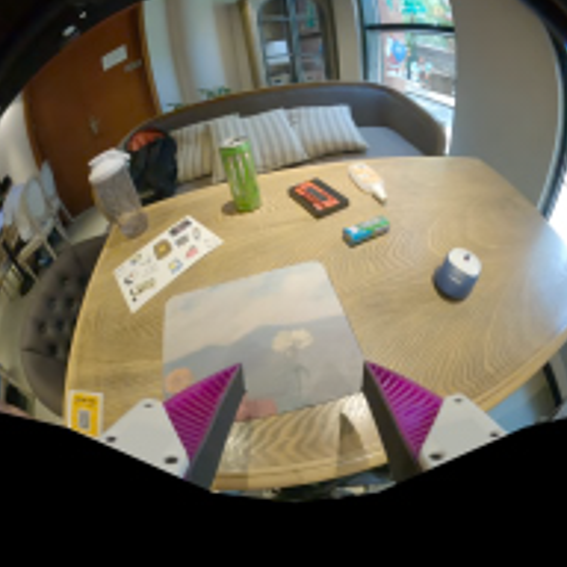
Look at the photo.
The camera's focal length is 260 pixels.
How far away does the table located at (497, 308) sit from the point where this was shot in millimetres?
293 millimetres.

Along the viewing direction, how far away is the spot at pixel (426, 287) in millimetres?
344 millimetres.

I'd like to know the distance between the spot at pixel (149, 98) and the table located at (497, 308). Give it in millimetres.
3304 millimetres.

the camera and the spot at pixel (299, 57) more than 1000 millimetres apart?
Yes.

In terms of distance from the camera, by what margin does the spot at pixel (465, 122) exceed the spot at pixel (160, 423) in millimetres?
835 millimetres.

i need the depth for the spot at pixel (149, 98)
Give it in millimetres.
2028 millimetres.

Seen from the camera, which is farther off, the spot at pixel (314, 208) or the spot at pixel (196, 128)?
The spot at pixel (196, 128).

